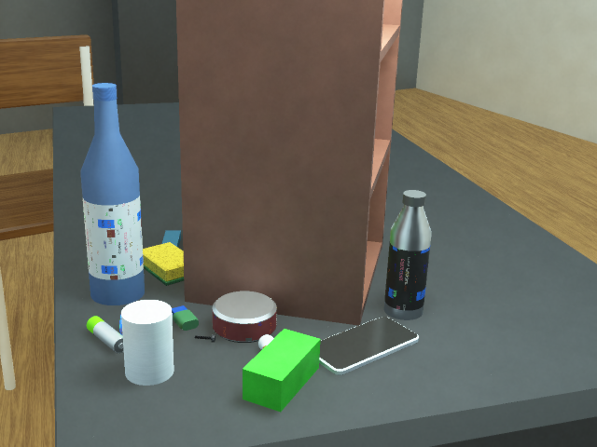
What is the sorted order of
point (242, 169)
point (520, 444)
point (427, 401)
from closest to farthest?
1. point (520, 444)
2. point (427, 401)
3. point (242, 169)

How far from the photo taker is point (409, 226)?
99.4cm

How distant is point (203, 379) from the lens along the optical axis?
0.893 m

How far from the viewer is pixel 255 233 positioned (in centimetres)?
100.4

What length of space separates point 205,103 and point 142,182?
24.12 inches

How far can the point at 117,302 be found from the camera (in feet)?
3.443

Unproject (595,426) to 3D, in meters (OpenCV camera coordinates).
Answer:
(0.142, 0.097, 0.360)

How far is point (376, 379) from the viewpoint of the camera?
904 millimetres

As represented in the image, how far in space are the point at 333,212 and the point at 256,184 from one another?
0.350 ft

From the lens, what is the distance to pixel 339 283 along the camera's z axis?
1.004 meters

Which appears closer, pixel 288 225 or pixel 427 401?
pixel 427 401

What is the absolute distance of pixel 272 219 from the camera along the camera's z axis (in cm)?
99.0

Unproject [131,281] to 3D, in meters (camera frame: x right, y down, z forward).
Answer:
(-0.233, 0.081, 1.048)

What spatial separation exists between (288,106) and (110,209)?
27.5 centimetres

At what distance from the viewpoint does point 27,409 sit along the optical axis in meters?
1.931

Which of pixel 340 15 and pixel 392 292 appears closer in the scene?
pixel 340 15

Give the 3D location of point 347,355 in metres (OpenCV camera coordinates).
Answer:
(0.061, 0.164, 0.937)

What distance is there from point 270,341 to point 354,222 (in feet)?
0.607

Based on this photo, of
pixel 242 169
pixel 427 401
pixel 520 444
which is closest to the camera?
pixel 520 444

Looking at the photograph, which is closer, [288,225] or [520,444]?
[520,444]

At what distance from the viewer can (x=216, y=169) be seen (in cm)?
98.1

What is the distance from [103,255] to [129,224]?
2.19 inches

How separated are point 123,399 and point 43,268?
6.431ft
